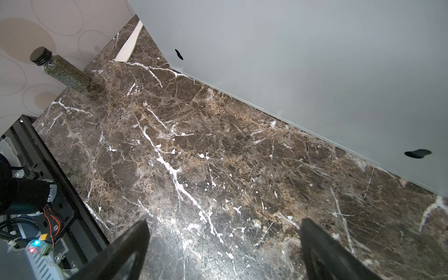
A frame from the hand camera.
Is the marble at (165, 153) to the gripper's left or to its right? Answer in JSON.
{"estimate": "left"}
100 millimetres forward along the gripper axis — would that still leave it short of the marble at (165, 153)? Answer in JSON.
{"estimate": true}
